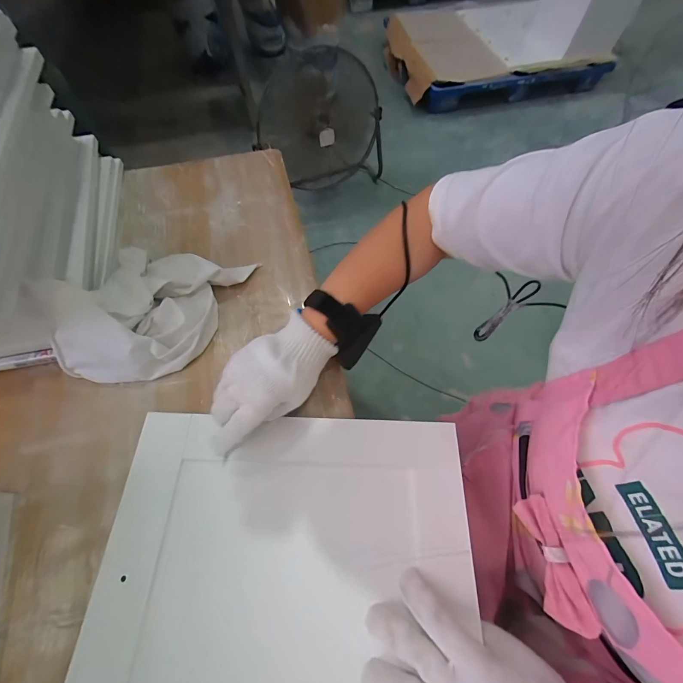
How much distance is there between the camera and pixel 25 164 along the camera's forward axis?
14.50 inches

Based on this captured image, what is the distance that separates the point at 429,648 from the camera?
259 millimetres

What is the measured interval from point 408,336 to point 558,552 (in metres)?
0.970

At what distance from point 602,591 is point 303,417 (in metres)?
0.267

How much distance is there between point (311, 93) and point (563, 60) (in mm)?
1472

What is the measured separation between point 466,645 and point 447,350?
1.012 meters

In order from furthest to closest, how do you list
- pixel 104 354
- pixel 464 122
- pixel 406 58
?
pixel 406 58 > pixel 464 122 > pixel 104 354

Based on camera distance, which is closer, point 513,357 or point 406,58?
point 513,357

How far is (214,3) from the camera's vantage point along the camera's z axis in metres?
1.864

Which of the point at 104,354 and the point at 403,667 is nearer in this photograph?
the point at 403,667

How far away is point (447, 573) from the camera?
0.979 feet

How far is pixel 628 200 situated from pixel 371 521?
322 millimetres

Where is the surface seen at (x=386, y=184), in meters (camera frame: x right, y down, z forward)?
(0.226, -0.789, 1.626)

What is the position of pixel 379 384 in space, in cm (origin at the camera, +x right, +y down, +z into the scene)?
(13.9, 15.9, 120.4)

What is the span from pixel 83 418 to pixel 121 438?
4.8 centimetres

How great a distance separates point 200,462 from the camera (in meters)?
0.336

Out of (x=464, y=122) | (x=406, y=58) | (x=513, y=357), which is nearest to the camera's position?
(x=513, y=357)

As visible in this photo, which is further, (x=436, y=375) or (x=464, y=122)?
(x=464, y=122)

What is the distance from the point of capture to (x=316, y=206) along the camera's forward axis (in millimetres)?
1536

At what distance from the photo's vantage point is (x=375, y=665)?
10.59 inches

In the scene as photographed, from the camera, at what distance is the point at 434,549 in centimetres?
30.7

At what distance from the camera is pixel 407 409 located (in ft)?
3.868

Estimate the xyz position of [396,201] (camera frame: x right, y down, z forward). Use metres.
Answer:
(0.272, -0.698, 1.606)
